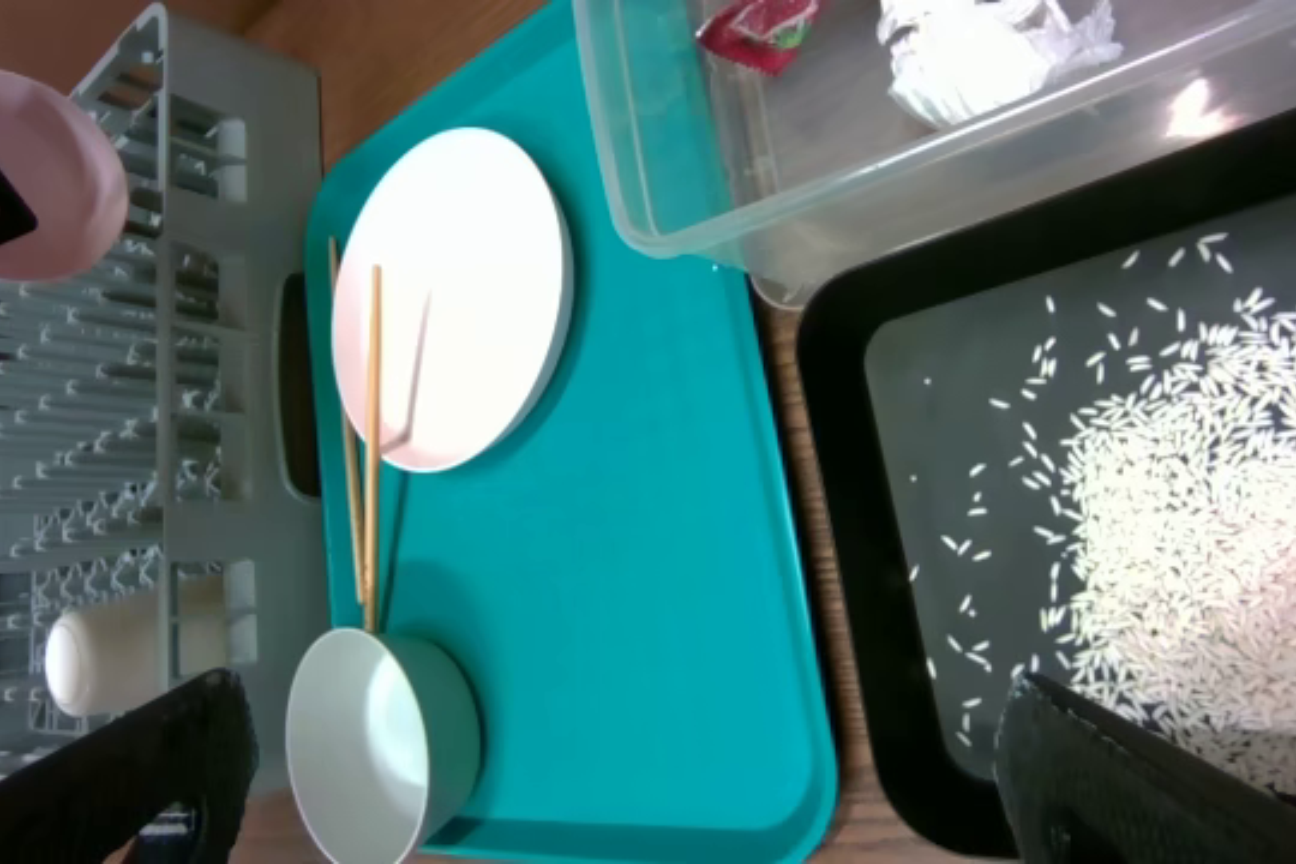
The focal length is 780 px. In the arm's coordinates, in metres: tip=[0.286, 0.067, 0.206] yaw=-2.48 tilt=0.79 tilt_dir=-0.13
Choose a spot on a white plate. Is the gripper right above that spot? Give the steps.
White plate: at (462, 231)
Where the gripper would land: (979, 582)
Offset right in the image ≈ -0.261 m
Offset up in the image ≈ 0.178 m
Image right, in the arm's axes = (cos(yaw), sin(yaw)) = (cos(-2.48), sin(-2.48)) = (-0.789, -0.614)
Image up, in the arm's axes = (-sin(yaw), cos(yaw)) = (0.614, -0.789)
Move = offset right * image right + offset up * image up = -0.261 * (-0.789, -0.614) + 0.178 * (0.614, -0.789) = (0.315, 0.020) m
New position = tip + move = (0.286, 0.067) + (0.315, 0.020) = (0.601, 0.087) m
Length of the move = sqrt(0.315^2 + 0.020^2) = 0.316 m
Lined up (within 0.02 m)? 0.316 >= 0.02, so no
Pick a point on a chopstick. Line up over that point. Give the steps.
Chopstick: at (349, 433)
Where the gripper would land: (979, 582)
Offset right in the image ≈ -0.358 m
Offset up in the image ≈ 0.069 m
Image right, in the arm's axes = (cos(yaw), sin(yaw)) = (cos(-2.48), sin(-2.48)) = (-0.789, -0.614)
Image up, in the arm's axes = (-sin(yaw), cos(yaw)) = (0.614, -0.789)
Move = offset right * image right + offset up * image up = -0.358 * (-0.789, -0.614) + 0.069 * (0.614, -0.789) = (0.325, 0.165) m
New position = tip + move = (0.286, 0.067) + (0.325, 0.165) = (0.611, 0.232) m
Length of the move = sqrt(0.325^2 + 0.165^2) = 0.364 m
Already lined up (within 0.02 m)? 0.364 >= 0.02, so no
